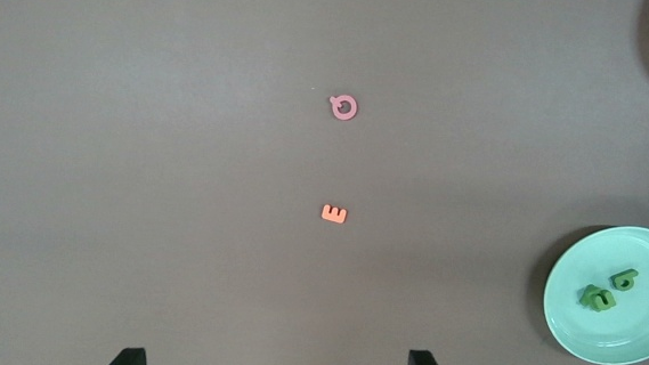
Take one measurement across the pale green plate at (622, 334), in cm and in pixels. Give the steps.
Real size ≈ 19.1 cm
Edge pixels: (605, 229), (605, 364)
Size in pixels = 364 − 229 = 135 px
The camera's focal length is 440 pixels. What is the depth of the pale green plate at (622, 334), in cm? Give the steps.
Depth = focal length × real size ÷ size in pixels = 440 × 19.1 ÷ 135 = 62.3 cm
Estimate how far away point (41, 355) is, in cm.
70.0
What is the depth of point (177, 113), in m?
0.62
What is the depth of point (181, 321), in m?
0.67
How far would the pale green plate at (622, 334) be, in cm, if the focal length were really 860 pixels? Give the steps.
Depth = focal length × real size ÷ size in pixels = 860 × 19.1 ÷ 135 = 121.7 cm
